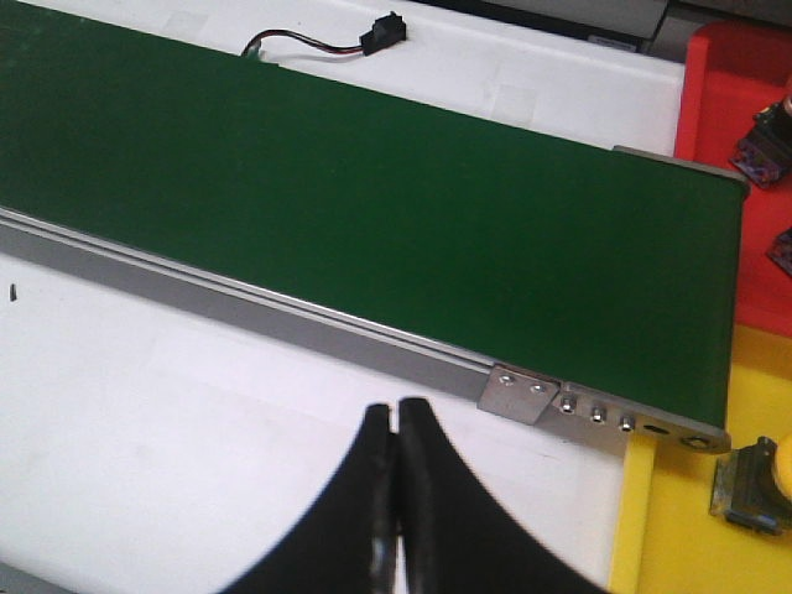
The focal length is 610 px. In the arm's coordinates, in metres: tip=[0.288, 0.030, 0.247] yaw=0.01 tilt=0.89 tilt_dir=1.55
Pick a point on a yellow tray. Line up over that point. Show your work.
Yellow tray: at (672, 550)
Where the gripper would land: (396, 574)
Error right in the image ~ 0.145 m
Error up in the image ~ 0.010 m
Image right, in the arm's axes = (cos(yaw), sin(yaw)) = (cos(0.01), sin(0.01)) = (1.000, 0.010)
Image up, in the arm's axes = (-sin(yaw), cos(yaw)) = (-0.010, 1.000)
Move = error right * image right + error up * image up = 0.145 * (1.000, 0.010) + 0.010 * (-0.010, 1.000) = (0.145, 0.011) m
Target = tip + move = (0.288, 0.030) + (0.145, 0.011) = (0.433, 0.041) m
Distance to move = sqrt(0.145**2 + 0.011**2) = 0.145 m
Lined up before the move (within 0.02 m)? 0.145 >= 0.02, so no
